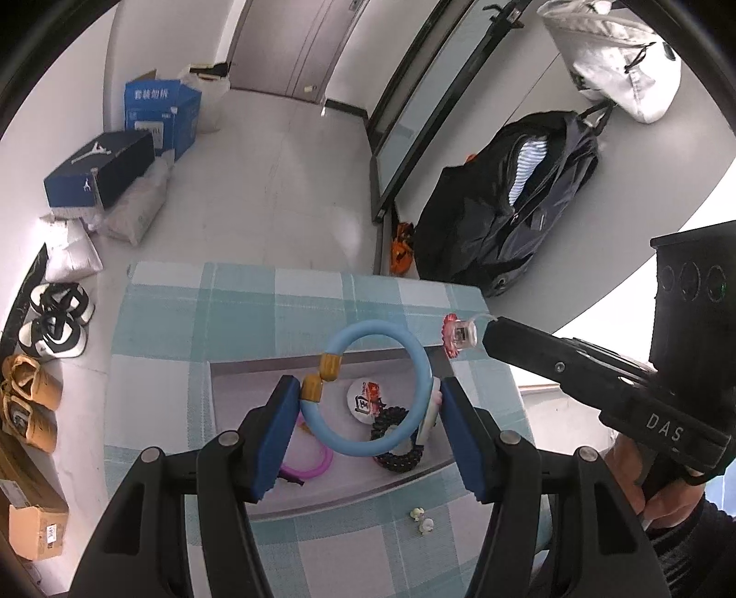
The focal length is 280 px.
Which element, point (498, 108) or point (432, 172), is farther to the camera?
point (432, 172)

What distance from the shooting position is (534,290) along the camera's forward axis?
48.7cm

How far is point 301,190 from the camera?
1069 mm

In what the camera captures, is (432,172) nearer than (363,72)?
Yes

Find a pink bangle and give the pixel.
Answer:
(317, 464)

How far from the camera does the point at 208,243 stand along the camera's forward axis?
0.75m

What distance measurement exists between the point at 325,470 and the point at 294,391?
12.1 centimetres

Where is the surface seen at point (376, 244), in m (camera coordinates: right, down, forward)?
(0.036, -0.262, 1.052)

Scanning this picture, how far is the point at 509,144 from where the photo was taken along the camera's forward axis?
1.037ft

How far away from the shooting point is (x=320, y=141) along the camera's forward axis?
1.38 metres

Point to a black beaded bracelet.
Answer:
(404, 460)

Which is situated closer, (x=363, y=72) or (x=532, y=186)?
(x=532, y=186)

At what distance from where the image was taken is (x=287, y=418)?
9.6 centimetres

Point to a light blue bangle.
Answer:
[416, 363]

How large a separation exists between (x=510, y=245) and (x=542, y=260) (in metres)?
0.09

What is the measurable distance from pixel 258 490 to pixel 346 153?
1.65 m

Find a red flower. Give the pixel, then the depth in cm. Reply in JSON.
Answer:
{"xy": [453, 332], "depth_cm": 13.7}

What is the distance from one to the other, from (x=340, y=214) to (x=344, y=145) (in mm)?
726

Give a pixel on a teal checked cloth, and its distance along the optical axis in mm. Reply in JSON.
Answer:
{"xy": [198, 322], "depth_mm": 213}

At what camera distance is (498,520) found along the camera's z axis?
0.05 meters

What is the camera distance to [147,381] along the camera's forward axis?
168mm

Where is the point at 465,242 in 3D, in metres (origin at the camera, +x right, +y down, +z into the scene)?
(0.178, -0.128, 0.481)

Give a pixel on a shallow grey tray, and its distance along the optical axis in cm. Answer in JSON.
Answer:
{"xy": [239, 382], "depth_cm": 18.4}
